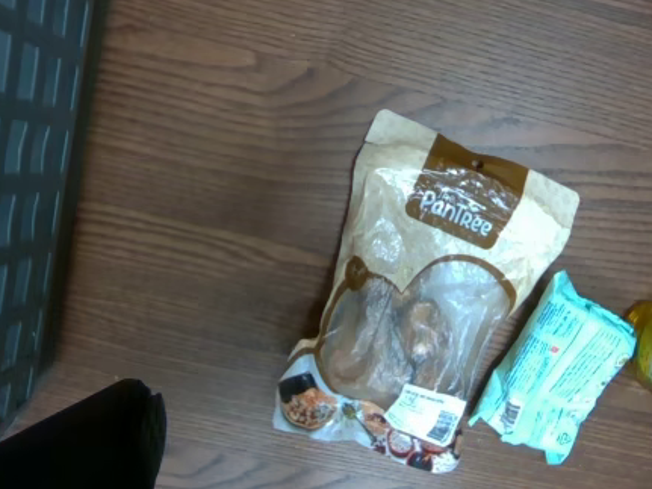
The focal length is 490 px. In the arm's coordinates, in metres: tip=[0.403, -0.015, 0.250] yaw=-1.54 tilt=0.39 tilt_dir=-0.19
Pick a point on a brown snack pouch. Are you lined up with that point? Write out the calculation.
Brown snack pouch: pixel (428, 295)
Spot straight below the gripper: (362, 260)
Error right in the image ≈ 0.045 m
Error up in the image ≈ -0.025 m
Image right, in the arm's axes = (cos(yaw), sin(yaw)) = (cos(-1.54), sin(-1.54)) = (0.031, -1.000)
Image up, in the arm's axes = (-sin(yaw), cos(yaw)) = (1.000, 0.031)
Move = error right × image right + error up × image up = 0.045 × (0.031, -1.000) + (-0.025) × (1.000, 0.031) = (-0.024, -0.046) m
Goal = tip + move = (0.403, -0.015) + (-0.024, -0.046) = (0.379, -0.061) m
Distance to move = √((-0.024)² + (-0.046)²) = 0.052 m
Lined up (within 0.02 m)? 0.052 ≥ 0.02, so no
